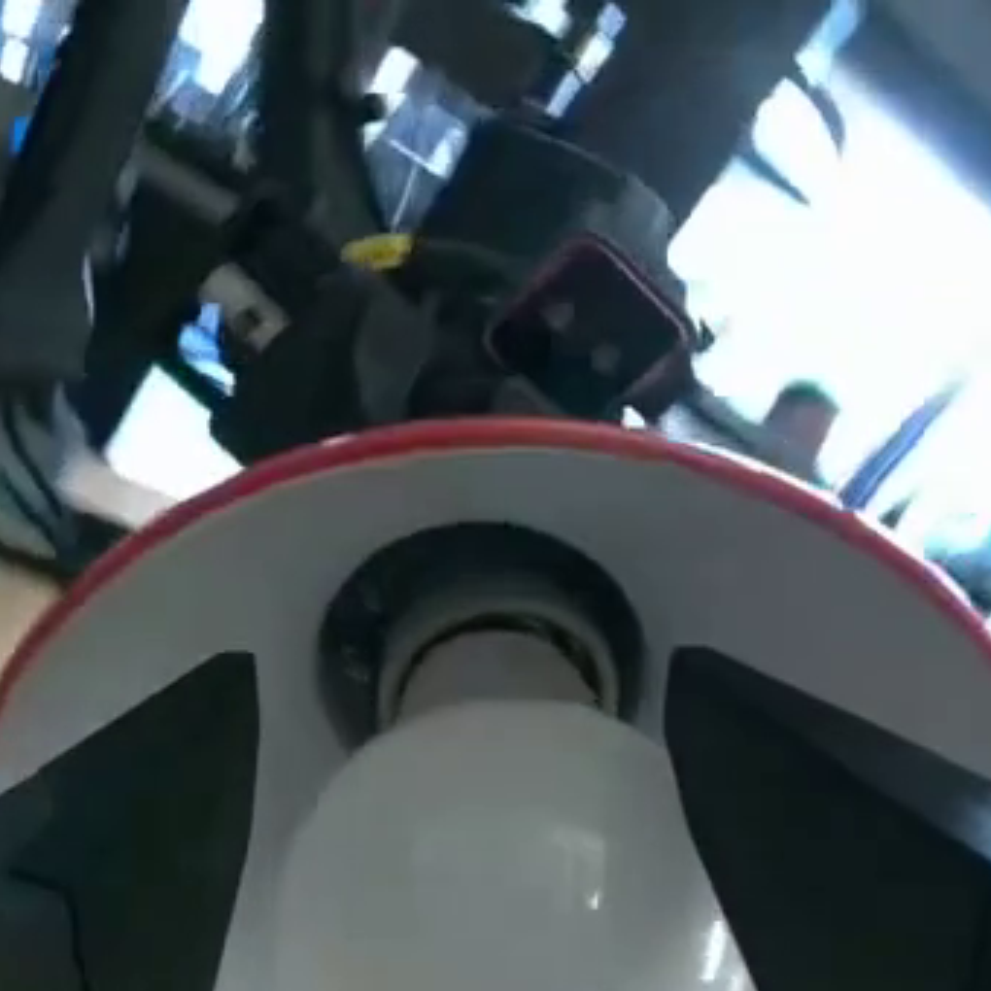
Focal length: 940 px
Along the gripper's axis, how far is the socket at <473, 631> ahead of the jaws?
0.022 m
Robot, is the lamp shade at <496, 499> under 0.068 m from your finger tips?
yes
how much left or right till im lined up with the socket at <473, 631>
right 0.003 m
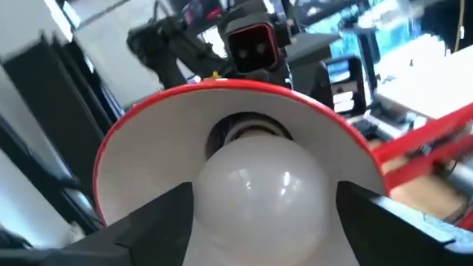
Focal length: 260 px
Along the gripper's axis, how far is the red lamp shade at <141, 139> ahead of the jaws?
0.017 m
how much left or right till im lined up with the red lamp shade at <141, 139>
left 0.056 m
